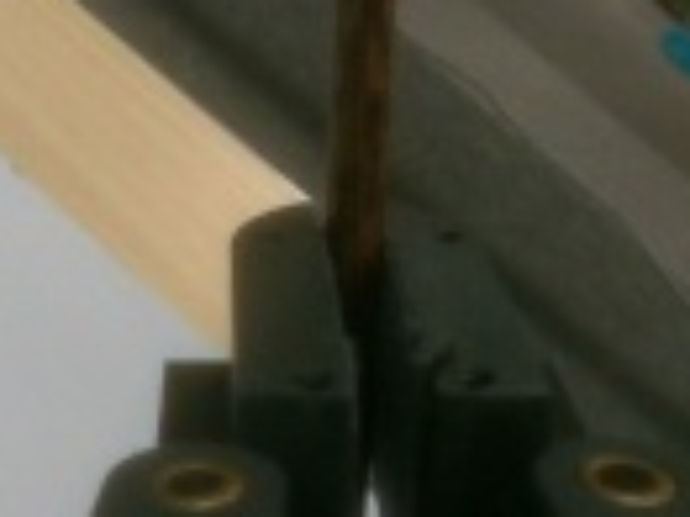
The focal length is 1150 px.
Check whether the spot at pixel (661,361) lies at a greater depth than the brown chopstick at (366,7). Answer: yes
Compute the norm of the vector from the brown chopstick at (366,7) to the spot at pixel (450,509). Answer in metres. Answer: approx. 0.040 metres
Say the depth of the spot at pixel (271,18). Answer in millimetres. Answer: approx. 1578 millimetres
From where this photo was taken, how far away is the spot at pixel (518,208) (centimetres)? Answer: approx. 153.2 centimetres
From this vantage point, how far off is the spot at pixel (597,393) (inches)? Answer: approx. 59.8 inches
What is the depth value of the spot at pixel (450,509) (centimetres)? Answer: approx. 7.7 centimetres
